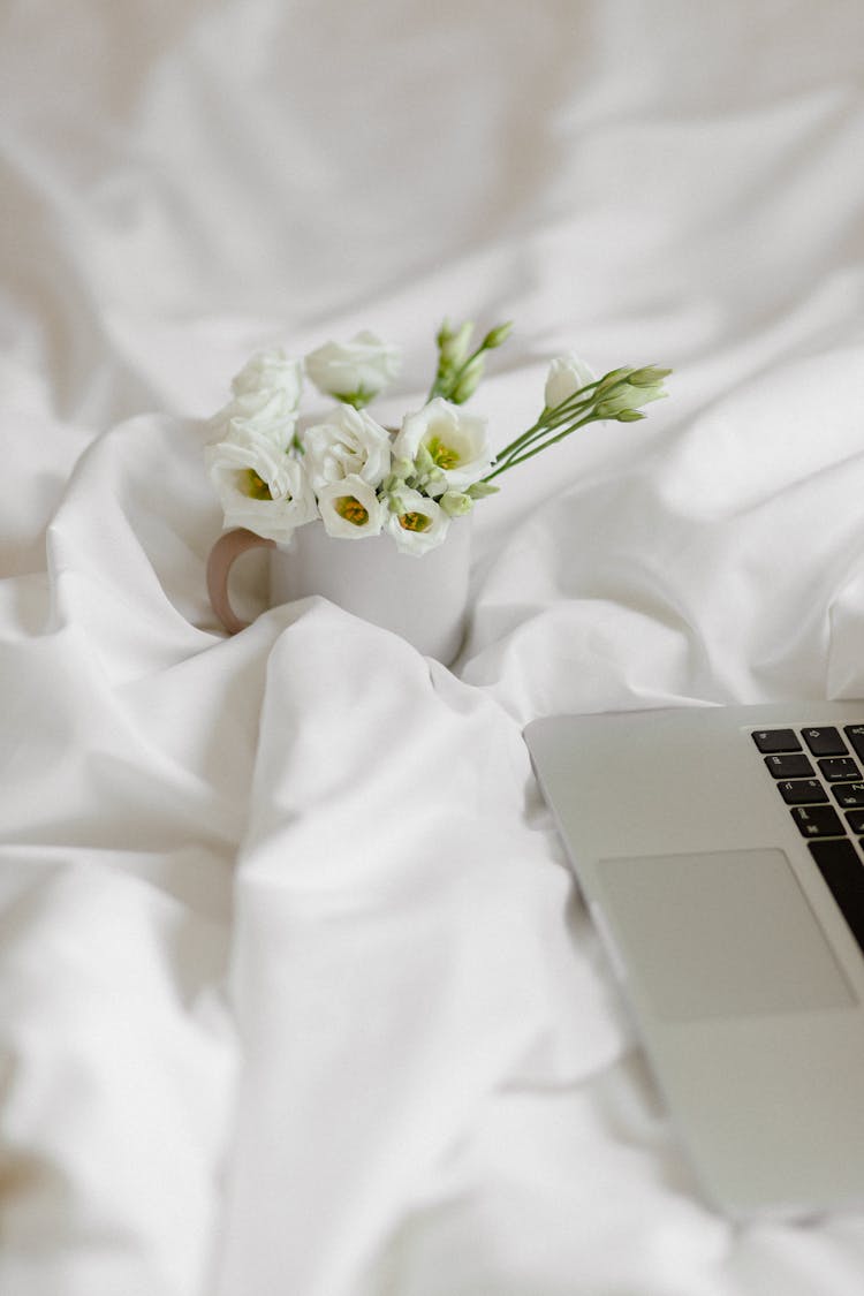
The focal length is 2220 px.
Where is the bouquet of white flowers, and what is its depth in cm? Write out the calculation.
Location: (377, 455)
Opposite edges: (210, 467), (665, 393)
Apparent size = sqrt((665 - 210)**2 + (467 - 393)**2) = 461 px
True size ~ 19.9 cm
Distance = focal length * true size / apparent size = 2220 * 19.9 / 461 = 95.8 cm
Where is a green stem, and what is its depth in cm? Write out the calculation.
Location: (538, 447)
Opposite edges: (483, 479), (595, 415)
Apparent size = sqrt((595 - 483)**2 + (479 - 415)**2) = 129 px
True size ~ 5.7 cm
Distance = focal length * true size / apparent size = 2220 * 5.7 / 129 = 98.1 cm
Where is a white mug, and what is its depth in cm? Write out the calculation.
Location: (361, 582)
Opposite edges: (207, 561), (467, 595)
Apparent size = sqrt((467 - 207)**2 + (595 - 561)**2) = 262 px
True size ~ 11.8 cm
Distance = focal length * true size / apparent size = 2220 * 11.8 / 262 = 100.0 cm
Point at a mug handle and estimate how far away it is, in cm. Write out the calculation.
Location: (222, 571)
Opposite edges: (222, 624), (239, 527)
Apparent size = sqrt((239 - 222)**2 + (624 - 527)**2) = 98 px
True size ~ 4.6 cm
Distance = focal length * true size / apparent size = 2220 * 4.6 / 98 = 104.2 cm
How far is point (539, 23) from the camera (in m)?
1.246
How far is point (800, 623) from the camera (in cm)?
103.7
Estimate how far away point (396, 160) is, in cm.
124.6
